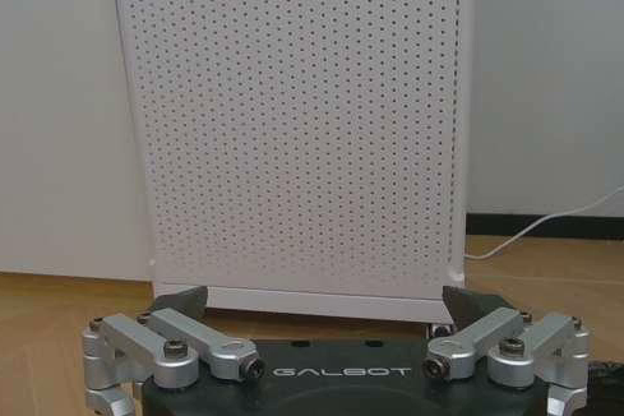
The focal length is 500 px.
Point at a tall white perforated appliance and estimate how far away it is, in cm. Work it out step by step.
Position in the image: (296, 1)
Edge pixels: (134, 94), (466, 94)
Apparent size = 466 - 134 = 332 px
Real size ≈ 51.4 cm
Depth = focal length × real size / apparent size = 500 × 51.4 / 332 = 77.4 cm
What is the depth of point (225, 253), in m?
0.858
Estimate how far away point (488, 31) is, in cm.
115.7
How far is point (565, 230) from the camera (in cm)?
123.8
